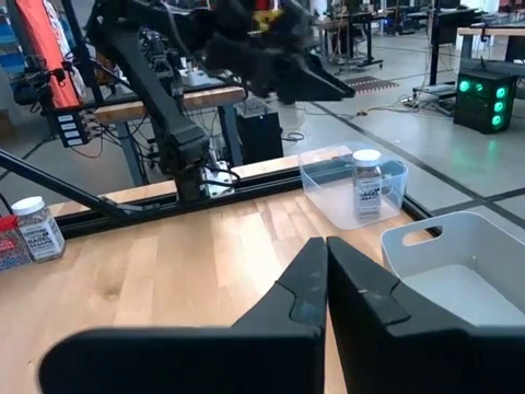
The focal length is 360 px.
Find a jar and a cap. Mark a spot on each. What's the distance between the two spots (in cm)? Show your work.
Jar: pixel (39, 230), depth ≈ 58.9 cm
Cap: pixel (27, 206), depth ≈ 57.4 cm
Gap in the image plane ≈ 4.2 cm
Depth gap = 58.9 - 57.4 = 1.5 cm
Straight-line distance = sqrt(gap in the image plane^2 + depth gap^2) = sqrt(4.2^2 + 1.5^2) = 4.5 cm
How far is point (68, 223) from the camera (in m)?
0.70
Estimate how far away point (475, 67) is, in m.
3.46
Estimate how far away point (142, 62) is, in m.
0.65
